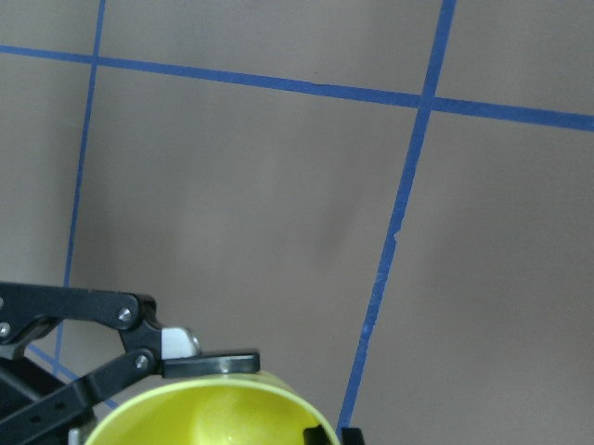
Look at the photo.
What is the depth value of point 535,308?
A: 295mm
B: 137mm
A
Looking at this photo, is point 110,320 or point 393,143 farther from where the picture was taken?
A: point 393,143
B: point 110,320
A
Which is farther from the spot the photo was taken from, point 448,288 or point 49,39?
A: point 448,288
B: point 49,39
B
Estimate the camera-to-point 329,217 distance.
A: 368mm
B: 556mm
A
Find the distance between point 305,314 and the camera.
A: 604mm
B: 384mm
B
